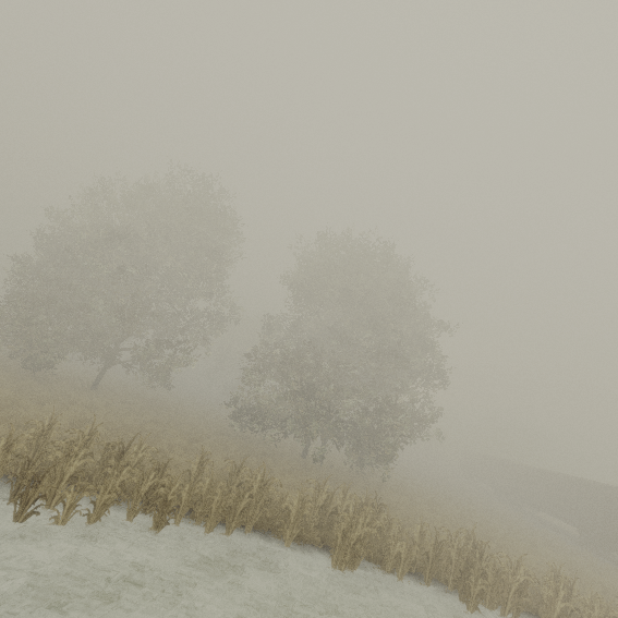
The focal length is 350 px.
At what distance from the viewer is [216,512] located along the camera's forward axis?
10.1 metres

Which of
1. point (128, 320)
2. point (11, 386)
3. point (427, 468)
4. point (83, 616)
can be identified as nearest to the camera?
point (83, 616)

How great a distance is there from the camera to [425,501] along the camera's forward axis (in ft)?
80.6

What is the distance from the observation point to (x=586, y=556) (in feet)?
76.4

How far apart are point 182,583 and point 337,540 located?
4.58 m

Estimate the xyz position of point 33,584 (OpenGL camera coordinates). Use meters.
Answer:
(-5.03, -5.05, -6.50)

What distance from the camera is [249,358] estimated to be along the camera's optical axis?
83.7 feet

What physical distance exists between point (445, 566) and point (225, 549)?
7.44 metres

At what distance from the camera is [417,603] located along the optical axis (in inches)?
403

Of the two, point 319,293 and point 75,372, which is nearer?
point 319,293

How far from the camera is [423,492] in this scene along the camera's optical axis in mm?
29856

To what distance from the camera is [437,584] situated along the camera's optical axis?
1168 centimetres

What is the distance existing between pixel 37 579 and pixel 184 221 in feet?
71.2

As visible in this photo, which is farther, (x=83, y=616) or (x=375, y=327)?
(x=375, y=327)

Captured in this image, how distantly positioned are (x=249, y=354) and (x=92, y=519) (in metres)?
17.0

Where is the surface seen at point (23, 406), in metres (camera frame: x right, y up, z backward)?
(-12.45, -4.26, -15.63)

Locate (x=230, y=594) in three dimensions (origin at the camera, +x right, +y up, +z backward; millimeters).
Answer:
(-1786, -6570, -8020)

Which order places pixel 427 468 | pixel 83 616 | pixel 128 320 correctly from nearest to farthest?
pixel 83 616 < pixel 128 320 < pixel 427 468

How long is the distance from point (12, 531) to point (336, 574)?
829 centimetres

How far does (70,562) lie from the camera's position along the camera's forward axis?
7354 millimetres

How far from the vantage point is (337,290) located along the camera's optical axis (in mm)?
26612

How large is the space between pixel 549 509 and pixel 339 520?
95.9ft

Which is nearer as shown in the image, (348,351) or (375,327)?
(375,327)
